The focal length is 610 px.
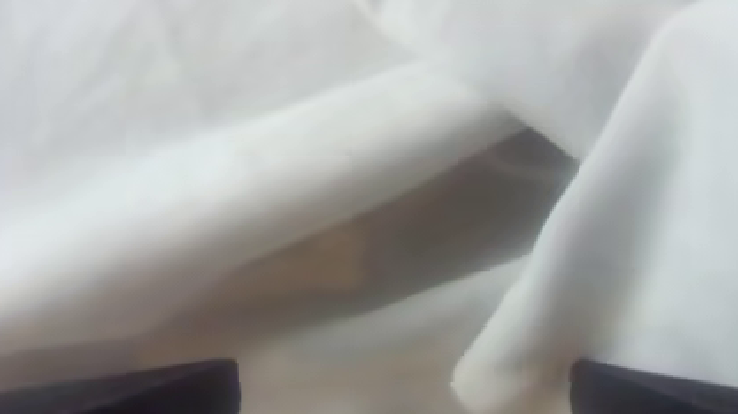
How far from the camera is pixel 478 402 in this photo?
0.12m

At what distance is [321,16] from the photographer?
16.4cm

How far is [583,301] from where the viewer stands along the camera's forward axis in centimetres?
11.2

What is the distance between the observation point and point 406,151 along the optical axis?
0.13 m

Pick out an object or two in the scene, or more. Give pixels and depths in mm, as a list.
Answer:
- t-shirt (269,172): 139 mm

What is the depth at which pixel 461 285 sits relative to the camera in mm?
135

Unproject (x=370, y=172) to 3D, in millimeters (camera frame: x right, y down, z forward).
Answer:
(0, -8, 135)

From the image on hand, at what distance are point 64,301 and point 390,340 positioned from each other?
8.4 centimetres

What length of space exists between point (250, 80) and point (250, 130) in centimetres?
1.7

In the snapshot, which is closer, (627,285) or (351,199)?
(627,285)

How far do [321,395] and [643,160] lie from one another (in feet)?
0.29

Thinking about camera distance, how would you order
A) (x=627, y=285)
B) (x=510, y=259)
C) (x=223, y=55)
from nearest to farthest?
(x=627, y=285) < (x=510, y=259) < (x=223, y=55)

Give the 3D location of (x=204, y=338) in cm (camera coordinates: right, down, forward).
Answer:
(-4.1, 3.2, 14.3)

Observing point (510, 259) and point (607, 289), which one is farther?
point (510, 259)

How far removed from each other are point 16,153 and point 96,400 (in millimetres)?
141

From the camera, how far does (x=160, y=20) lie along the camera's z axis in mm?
176

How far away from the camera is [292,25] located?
6.49 inches

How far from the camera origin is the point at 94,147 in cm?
16.9
